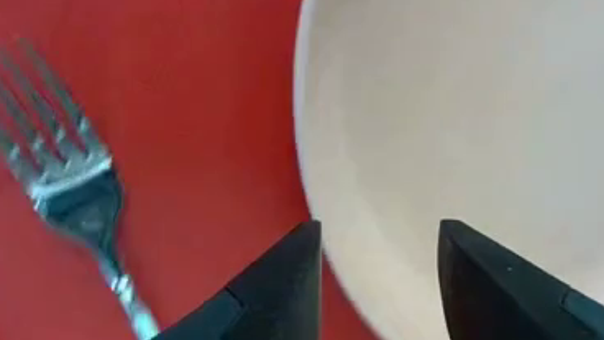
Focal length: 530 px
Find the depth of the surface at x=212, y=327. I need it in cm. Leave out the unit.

6.4

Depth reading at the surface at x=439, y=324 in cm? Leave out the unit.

20.7

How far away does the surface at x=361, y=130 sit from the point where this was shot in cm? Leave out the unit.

19.3

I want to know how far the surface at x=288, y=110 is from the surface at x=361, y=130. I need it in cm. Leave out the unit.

2.8

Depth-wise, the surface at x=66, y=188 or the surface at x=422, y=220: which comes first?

surface at x=66, y=188

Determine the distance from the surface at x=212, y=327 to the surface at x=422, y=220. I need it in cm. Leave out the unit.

15.7

